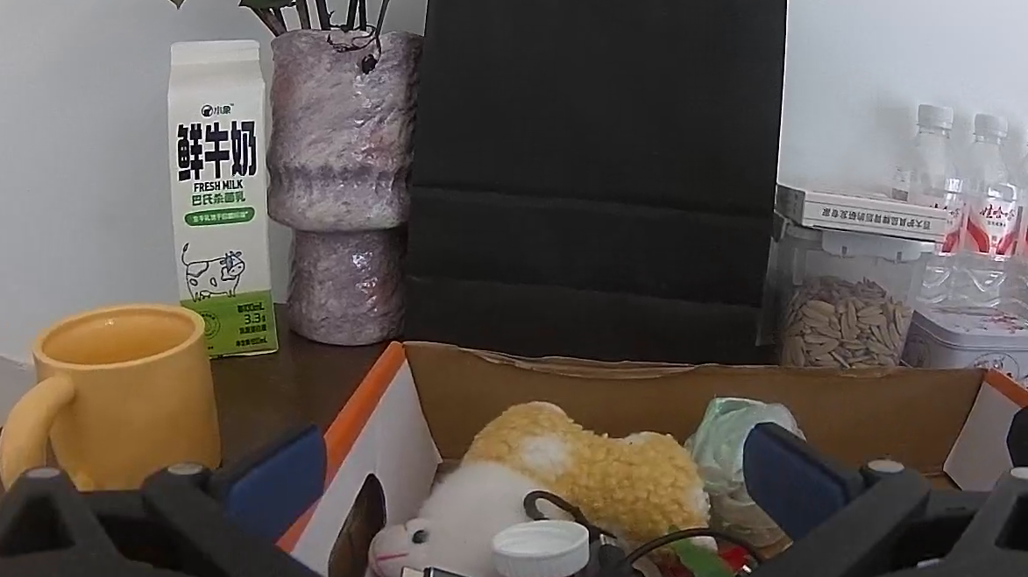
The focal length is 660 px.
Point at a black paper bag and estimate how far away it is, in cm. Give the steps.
Position in the image: (601, 139)
Endpoints: (414, 130), (778, 151)
Span in pixels = √((778 − 414)² + (151 − 130)²) = 365 px
True span ≈ 25.3 cm
Distance from the camera = focal length × true span ÷ span in pixels = 660 × 25.3 ÷ 365 = 45.7 cm
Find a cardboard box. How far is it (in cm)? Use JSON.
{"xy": [679, 393], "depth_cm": 30.6}
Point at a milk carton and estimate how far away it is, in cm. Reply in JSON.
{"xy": [219, 200], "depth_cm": 42.3}
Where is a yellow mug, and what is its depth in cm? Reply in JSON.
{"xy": [119, 393], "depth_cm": 24.4}
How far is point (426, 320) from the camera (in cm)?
47.9
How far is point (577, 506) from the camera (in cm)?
23.4
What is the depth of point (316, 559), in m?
0.174
